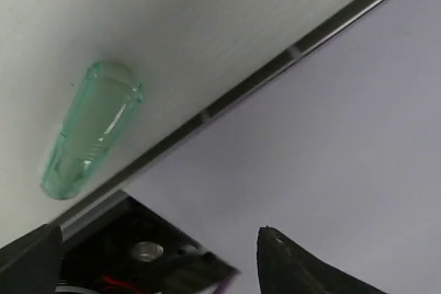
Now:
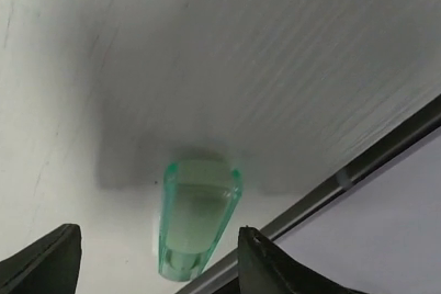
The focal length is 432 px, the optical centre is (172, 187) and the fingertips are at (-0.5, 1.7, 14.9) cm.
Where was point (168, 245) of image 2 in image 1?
[64, 148]
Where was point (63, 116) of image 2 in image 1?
out of view
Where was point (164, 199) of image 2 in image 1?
[76, 98]
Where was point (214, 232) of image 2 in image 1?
[105, 140]
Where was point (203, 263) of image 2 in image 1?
[86, 178]
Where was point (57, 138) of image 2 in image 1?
[8, 14]
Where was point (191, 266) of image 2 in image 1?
[75, 177]
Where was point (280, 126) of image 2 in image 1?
[181, 52]
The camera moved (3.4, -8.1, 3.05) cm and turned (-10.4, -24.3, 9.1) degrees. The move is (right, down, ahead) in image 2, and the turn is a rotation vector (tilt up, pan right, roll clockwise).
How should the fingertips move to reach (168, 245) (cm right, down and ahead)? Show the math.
Same point in image 1: (64, 148)
Lens distortion: small
Without the rotation = (64, 148) rotated by (10.4, 24.3, -9.1) degrees = (238, 71)
Parallax in y = 71 - 245 = -174 px
Pixels from centre = 71 - 187 = -116 px
Depth = (focal length * move down - pixels from centre * move ahead) / parallax = (432 * (-8.1) - (-116) * 3.05) / (-174) = (-3499.2 - (-353.8)) / (-174) = -3145.4 / (-174) = 18.1 cm
Right of the camera = (x - centre x) * depth / focal length = (168 - 172) * 18.1 / 432 = -0.2 cm
Down from the camera = (y - centre y) * depth / focal length = (245 - 187) * 18.1 / 432 = 2.4 cm
Offset = (right, down, depth) - fingertips = (-0.2, 2.4, 18.1) - (-0.5, 1.7, 14.9) = (0.3, 0.7, 3.2) cm
Is that point where the fingertips would close? no
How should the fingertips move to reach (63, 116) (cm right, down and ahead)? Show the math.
Same point in image 1: out of view, so can't triangulate
Depth ≈ 13.6 cm
Right of the camera = (x - centre x) * depth / focal length = (63 - 172) * 13.6 / 432 = -3.4 cm
Down from the camera = (y - centre y) * depth / focal length = (116 - 187) * 13.6 / 432 = -2.2 cm
Offset = (right, down, depth) - fingertips = (-3.4, -2.2, 13.6) - (-0.5, 1.7, 14.9) = (-2.9, -3.9, -1.3) cm
Is that point where the fingertips would close? no
